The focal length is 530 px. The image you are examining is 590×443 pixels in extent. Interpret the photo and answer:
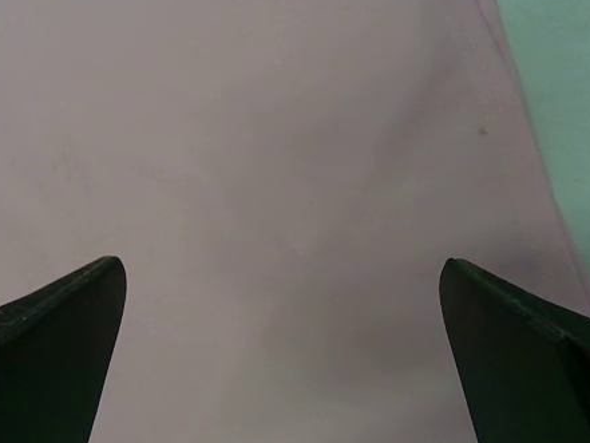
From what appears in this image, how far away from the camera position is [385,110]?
249 mm

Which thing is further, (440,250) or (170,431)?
(170,431)

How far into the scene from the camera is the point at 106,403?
10.67 inches

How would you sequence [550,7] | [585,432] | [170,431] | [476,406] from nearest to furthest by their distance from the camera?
[585,432] → [476,406] → [550,7] → [170,431]

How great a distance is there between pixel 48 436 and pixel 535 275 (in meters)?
0.201

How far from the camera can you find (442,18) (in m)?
0.246

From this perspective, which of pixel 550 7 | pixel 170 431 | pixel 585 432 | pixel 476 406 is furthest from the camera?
pixel 170 431

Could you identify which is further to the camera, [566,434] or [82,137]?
[82,137]

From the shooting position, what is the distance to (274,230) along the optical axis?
0.257 meters

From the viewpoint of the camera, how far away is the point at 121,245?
0.899 feet

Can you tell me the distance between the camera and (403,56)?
24.9 cm

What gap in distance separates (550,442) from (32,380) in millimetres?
92

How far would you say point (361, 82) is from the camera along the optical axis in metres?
0.252

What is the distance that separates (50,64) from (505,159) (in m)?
0.247

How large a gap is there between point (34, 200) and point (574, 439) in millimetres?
281

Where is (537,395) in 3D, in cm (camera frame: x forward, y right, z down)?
(9.3, 4.2, 3.0)

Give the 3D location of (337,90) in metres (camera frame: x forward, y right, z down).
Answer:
(0.254, 0.021, -0.064)

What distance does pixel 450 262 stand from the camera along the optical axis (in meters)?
0.143

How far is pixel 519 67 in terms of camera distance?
0.238m

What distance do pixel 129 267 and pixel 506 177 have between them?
0.189m

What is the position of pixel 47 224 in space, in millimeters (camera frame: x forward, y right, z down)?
(284, -135, 1)

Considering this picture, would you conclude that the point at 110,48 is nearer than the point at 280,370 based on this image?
No

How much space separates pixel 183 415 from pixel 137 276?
0.239ft
